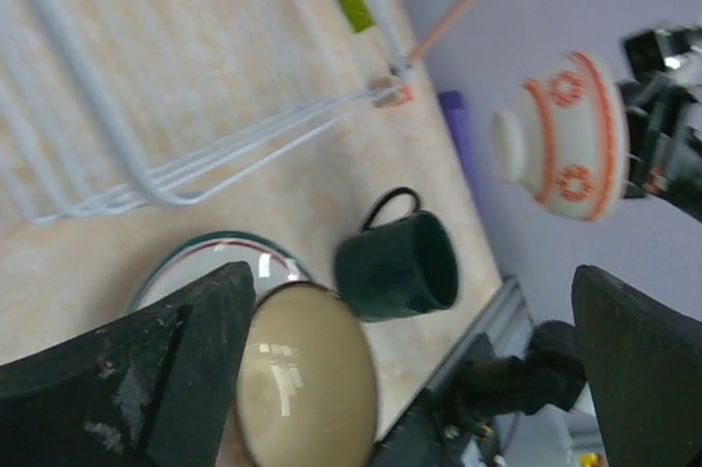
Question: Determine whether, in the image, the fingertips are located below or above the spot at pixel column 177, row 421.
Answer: above

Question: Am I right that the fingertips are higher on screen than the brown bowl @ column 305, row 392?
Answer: yes

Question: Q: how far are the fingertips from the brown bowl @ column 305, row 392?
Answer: approximately 258 mm

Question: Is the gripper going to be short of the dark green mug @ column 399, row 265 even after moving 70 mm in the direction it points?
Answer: yes

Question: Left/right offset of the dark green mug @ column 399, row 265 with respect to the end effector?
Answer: 7 mm left

